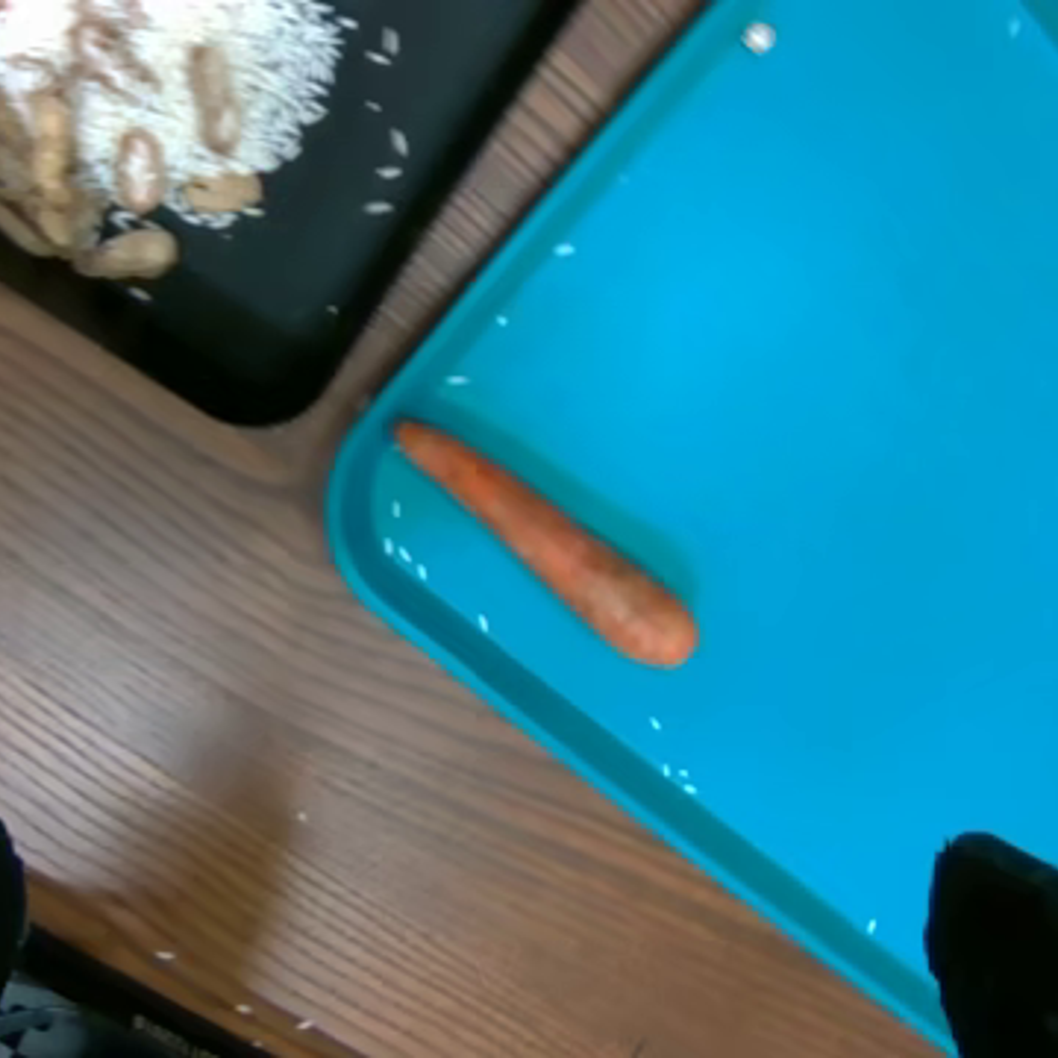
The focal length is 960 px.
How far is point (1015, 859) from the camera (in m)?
0.09
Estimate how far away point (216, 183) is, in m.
0.29
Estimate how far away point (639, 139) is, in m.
0.30
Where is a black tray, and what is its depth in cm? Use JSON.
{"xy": [245, 324], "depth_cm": 30.8}
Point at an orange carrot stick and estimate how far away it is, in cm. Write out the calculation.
Pixel: (609, 592)
Endpoints: (406, 422), (685, 656)
Apparent size = √((685 - 406)² + (656 - 422)²) = 364 px
Real size ≈ 12.3 cm
Depth = focal length × real size / apparent size = 960 × 12.3 / 364 = 32.4 cm
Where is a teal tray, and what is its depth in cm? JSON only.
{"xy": [909, 339], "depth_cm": 33.0}
